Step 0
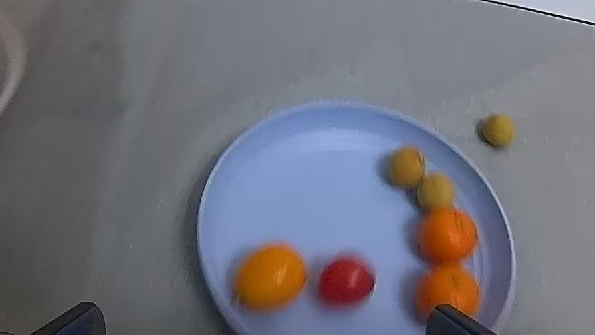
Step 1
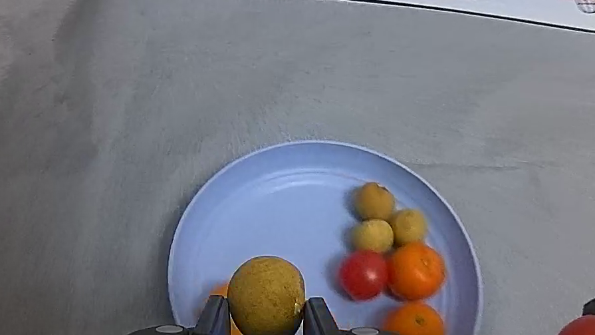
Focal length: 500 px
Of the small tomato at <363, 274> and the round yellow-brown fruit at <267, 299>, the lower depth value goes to the round yellow-brown fruit.
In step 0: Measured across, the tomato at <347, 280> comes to 32 mm.
